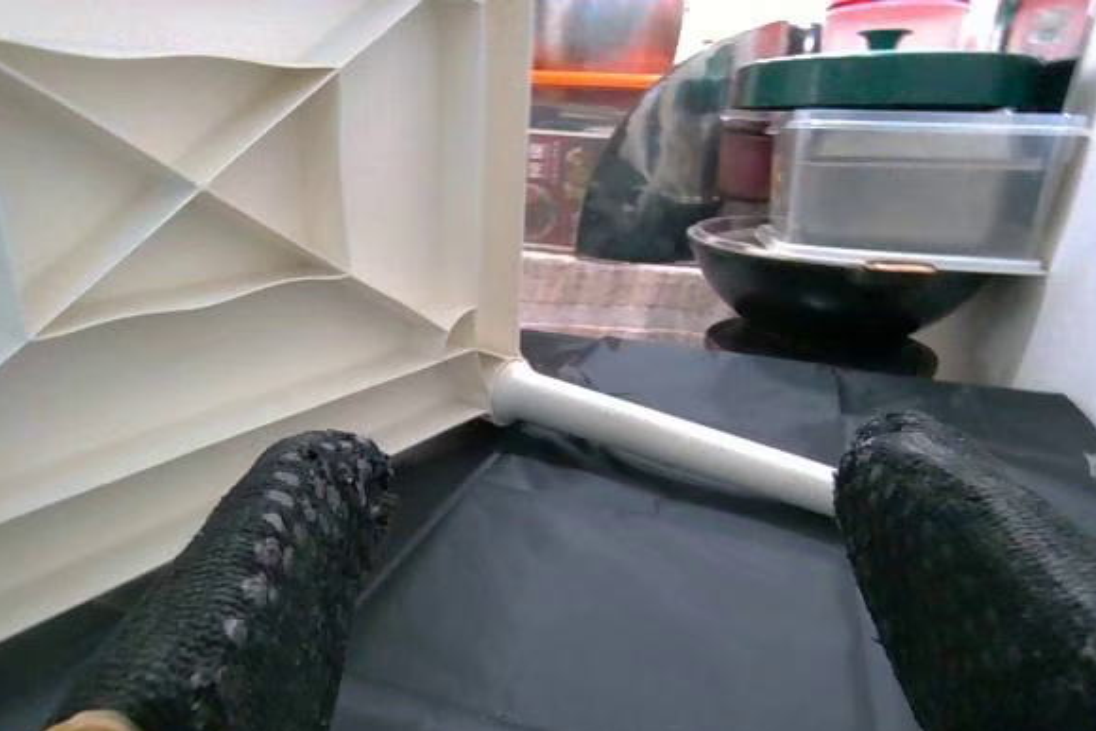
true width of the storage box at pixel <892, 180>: 13.8 cm
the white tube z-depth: 50.3 cm
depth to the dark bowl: 87.8 cm
